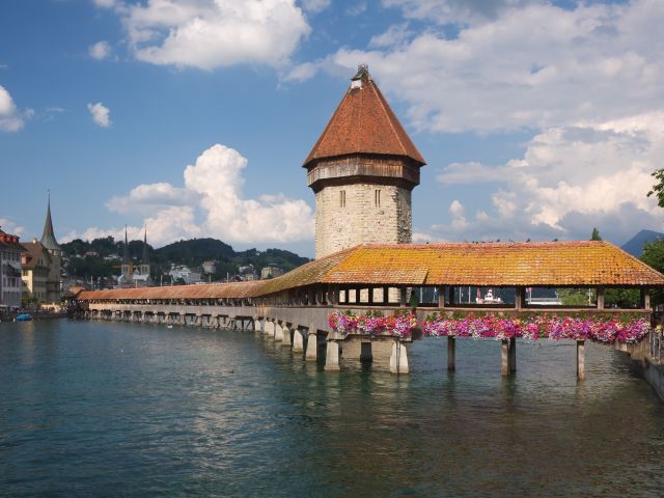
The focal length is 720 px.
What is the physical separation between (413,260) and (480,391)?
5582 mm

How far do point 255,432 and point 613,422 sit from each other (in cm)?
947

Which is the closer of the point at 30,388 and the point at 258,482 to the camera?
the point at 258,482

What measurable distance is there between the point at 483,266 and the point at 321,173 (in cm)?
2902

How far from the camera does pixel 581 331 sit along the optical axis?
24.4 meters

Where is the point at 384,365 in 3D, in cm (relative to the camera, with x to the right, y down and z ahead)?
(234, 522, 3241)

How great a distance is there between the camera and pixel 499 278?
25.3m

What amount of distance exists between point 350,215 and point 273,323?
961cm

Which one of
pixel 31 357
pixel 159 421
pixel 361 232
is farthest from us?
pixel 361 232

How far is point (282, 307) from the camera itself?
144 ft

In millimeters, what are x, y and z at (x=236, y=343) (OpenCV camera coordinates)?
(-6446, 6377, 48656)

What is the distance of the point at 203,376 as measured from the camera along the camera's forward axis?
3056 cm

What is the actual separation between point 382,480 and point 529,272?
13.1 metres

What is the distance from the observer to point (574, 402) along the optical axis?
22.6m

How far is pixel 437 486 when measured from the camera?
544 inches

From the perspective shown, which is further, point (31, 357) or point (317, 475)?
point (31, 357)

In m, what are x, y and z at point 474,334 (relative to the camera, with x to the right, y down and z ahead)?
(4.99, 3.00, 25.36)

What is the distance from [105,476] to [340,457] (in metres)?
4.96

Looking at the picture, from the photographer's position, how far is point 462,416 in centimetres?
2014

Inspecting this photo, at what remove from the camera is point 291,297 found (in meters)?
41.4

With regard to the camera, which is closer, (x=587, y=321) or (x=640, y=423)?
(x=640, y=423)

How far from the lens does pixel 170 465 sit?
1563 centimetres

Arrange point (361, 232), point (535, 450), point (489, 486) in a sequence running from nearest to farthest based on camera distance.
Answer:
point (489, 486) → point (535, 450) → point (361, 232)
